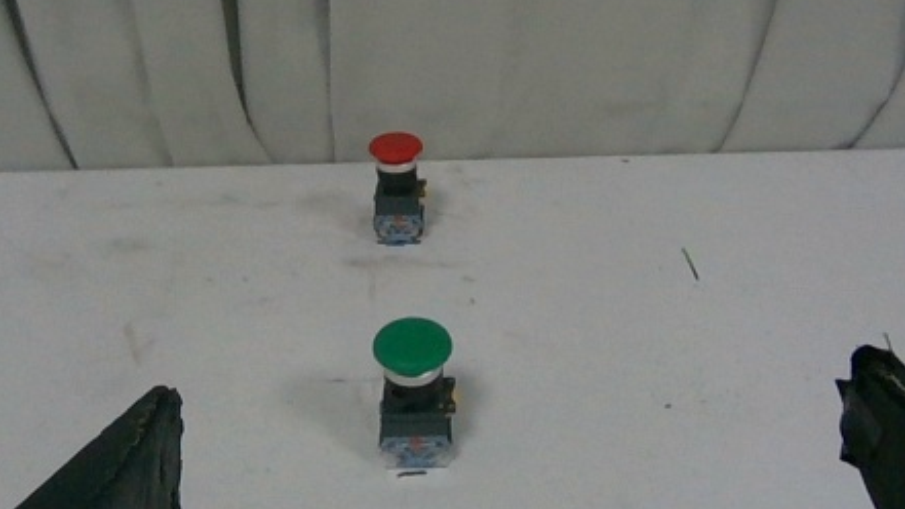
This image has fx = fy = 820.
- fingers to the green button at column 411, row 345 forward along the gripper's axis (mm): 224
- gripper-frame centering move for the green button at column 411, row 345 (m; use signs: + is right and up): (-0.01, -0.18)
